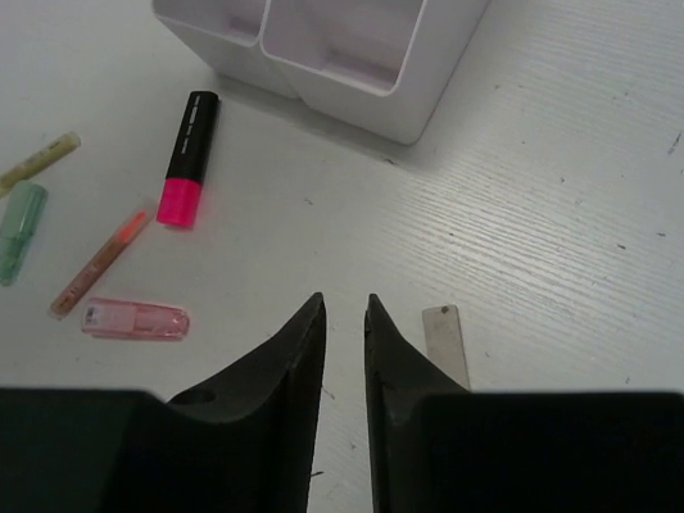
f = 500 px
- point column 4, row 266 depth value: 16.3 inches
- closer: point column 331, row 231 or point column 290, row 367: point column 290, row 367
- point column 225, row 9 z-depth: 15.1 inches
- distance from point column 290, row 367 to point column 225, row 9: 14.5 inches
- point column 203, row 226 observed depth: 14.7 inches
